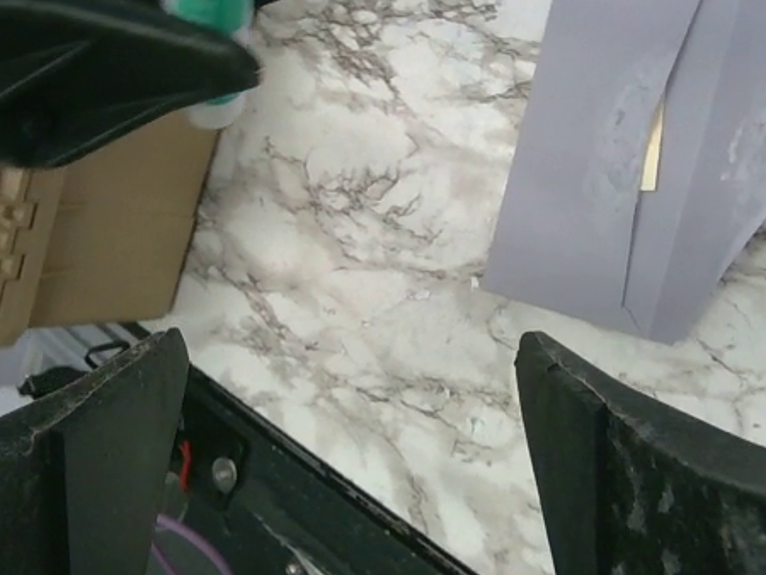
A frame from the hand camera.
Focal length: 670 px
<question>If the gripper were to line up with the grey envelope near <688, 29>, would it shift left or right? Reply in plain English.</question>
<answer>Right, as far as I can tell.</answer>
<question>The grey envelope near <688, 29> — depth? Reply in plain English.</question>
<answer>Approximately 37.9 centimeters.</answer>
